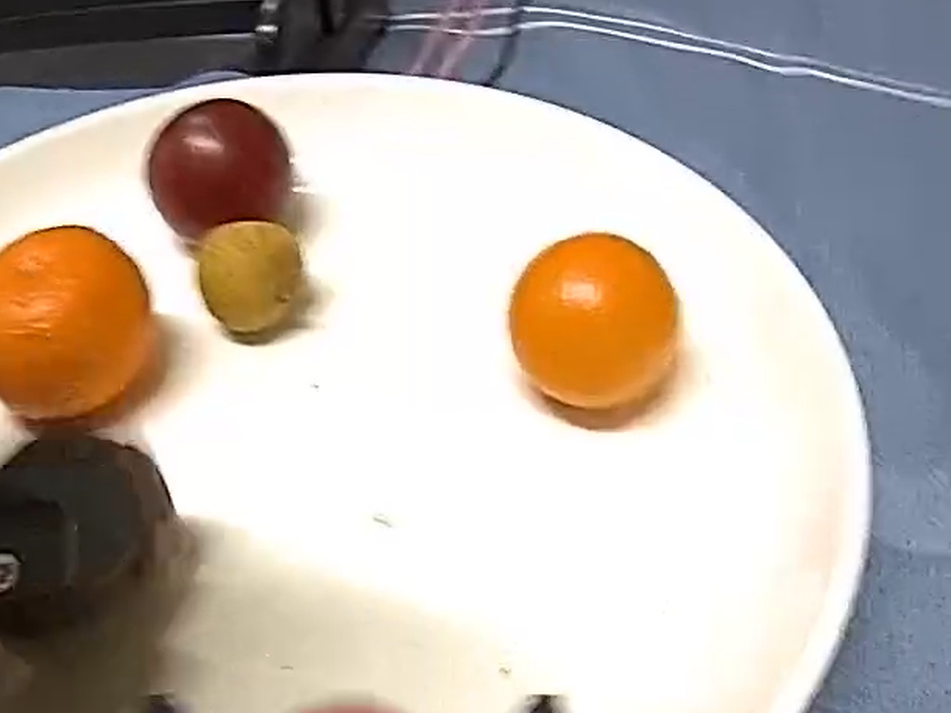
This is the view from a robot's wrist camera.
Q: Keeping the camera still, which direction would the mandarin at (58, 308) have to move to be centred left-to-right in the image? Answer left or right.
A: right
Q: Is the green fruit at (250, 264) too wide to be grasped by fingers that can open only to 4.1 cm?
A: No.
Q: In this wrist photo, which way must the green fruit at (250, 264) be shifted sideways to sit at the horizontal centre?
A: right
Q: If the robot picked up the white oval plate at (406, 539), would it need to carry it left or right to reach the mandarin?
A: left
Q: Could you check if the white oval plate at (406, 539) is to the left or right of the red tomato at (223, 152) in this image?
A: right
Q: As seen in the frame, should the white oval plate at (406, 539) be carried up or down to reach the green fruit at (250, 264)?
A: up
